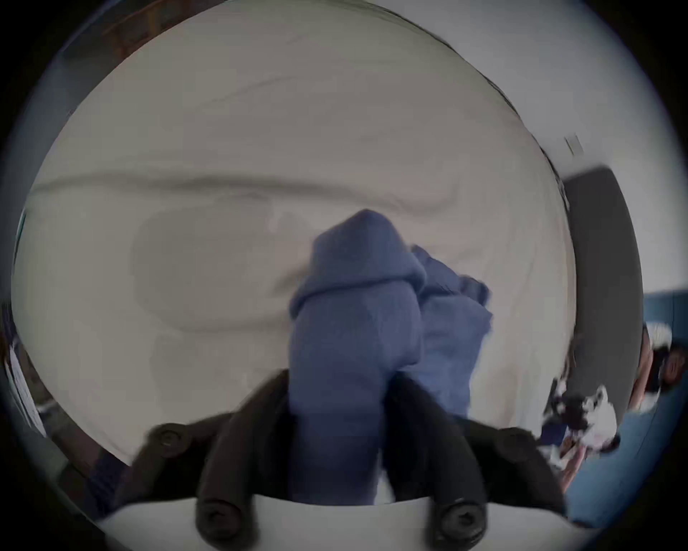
Does the surface at (273,101) appear closer to the camera than the surface at (186,228) in this picture? Yes or no? no
How far from the surface at (186,228) is the surface at (273,101)? approximately 0.163 m
Checking: how far is the surface at (510,222) from my camera right now? approximately 0.307 m
What distance is the surface at (388,148) from the camera at? approximately 0.206 m
